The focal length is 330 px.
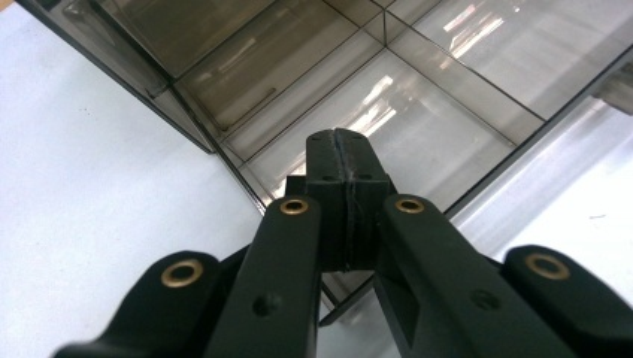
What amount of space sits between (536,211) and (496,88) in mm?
45

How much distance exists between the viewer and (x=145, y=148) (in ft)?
0.46

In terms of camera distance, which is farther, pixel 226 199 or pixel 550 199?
pixel 226 199

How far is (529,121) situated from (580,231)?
0.04 m

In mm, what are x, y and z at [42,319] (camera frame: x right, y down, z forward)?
(-104, 53, 122)

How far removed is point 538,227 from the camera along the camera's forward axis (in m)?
0.09

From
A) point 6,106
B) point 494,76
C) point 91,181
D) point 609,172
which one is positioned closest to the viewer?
point 609,172

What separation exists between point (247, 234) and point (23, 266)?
10.0 cm

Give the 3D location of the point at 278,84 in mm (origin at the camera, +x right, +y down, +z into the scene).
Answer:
(-16, -40, 135)

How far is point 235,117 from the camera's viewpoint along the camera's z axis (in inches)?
5.31

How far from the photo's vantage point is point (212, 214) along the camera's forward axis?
0.12 metres

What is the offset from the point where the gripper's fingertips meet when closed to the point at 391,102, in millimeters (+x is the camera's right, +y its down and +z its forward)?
(23, -24, 14)

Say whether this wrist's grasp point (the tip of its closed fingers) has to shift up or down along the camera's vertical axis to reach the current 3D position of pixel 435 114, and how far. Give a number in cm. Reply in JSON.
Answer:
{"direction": "up", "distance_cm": 1.9}

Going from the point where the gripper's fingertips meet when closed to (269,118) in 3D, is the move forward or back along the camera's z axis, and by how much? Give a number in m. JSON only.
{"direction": "forward", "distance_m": 0.024}

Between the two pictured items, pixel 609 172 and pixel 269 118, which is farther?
pixel 269 118

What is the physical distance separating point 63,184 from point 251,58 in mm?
102

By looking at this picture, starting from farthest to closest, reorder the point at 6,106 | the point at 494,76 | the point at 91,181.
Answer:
the point at 6,106, the point at 91,181, the point at 494,76

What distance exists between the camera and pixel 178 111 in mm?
106

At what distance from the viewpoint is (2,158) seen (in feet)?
0.53

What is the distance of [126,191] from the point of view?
0.14 metres

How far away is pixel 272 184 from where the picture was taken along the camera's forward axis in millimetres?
120

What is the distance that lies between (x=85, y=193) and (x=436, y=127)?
14.7 cm

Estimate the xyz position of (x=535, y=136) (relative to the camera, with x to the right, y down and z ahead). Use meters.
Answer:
(0.070, -0.014, 0.103)

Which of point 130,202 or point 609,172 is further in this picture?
point 130,202

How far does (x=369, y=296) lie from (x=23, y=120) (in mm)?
196

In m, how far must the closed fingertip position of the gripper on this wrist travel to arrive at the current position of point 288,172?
0.02

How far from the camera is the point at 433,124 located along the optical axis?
0.11 meters
